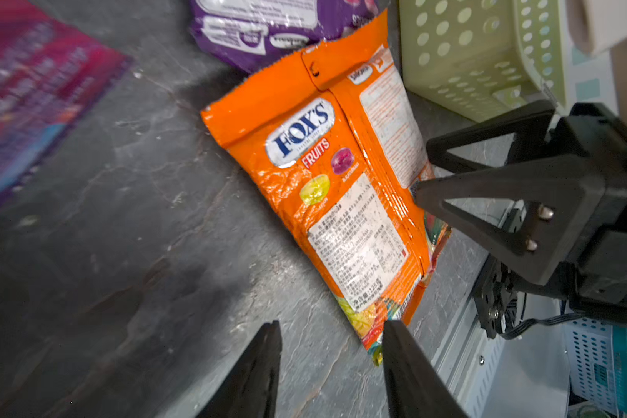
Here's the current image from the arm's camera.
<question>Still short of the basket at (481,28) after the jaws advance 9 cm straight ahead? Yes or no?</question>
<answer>Yes.</answer>
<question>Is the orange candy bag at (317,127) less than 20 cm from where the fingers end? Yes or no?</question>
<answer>Yes.</answer>
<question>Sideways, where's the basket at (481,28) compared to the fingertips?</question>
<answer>Right 10.0 cm.</answer>
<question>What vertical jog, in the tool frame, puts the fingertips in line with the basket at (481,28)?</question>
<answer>Up 10.1 cm.</answer>
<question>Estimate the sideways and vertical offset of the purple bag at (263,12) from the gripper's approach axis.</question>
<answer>Left 2.9 cm, up 10.3 cm.</answer>
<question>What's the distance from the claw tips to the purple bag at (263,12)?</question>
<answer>Approximately 13.2 cm.</answer>
